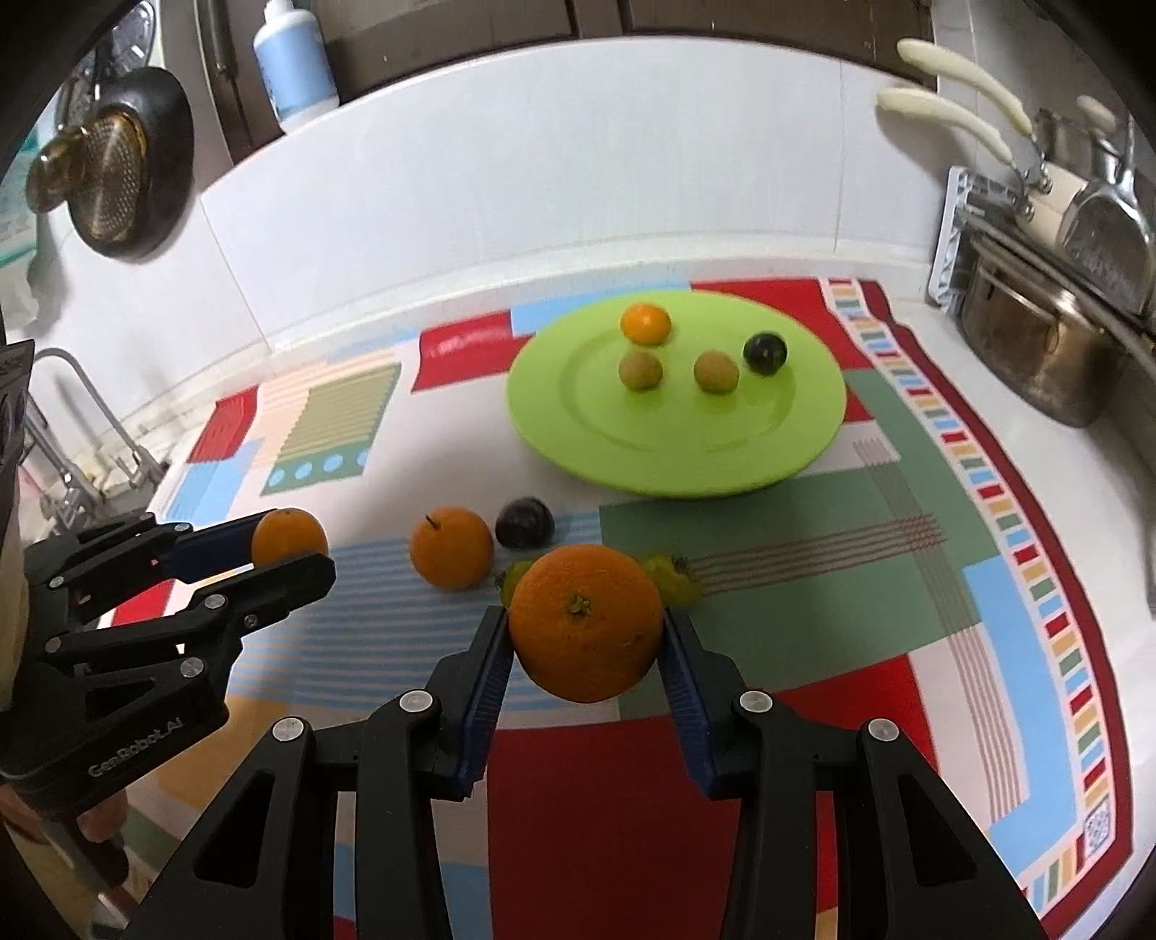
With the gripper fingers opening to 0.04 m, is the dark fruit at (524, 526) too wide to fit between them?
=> No
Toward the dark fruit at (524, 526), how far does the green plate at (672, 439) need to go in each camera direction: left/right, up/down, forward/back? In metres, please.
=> Left 0.078 m, down 0.047 m and back 0.043 m
